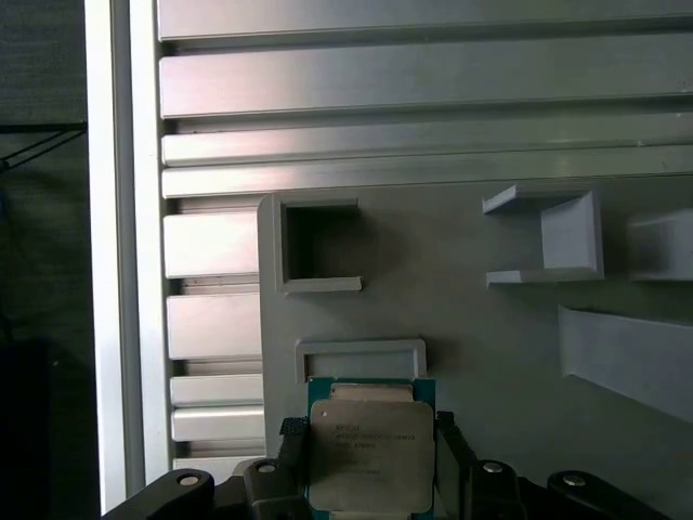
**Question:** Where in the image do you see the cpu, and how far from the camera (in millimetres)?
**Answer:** column 370, row 449, 146 mm

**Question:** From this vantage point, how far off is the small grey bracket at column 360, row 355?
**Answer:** 193 mm

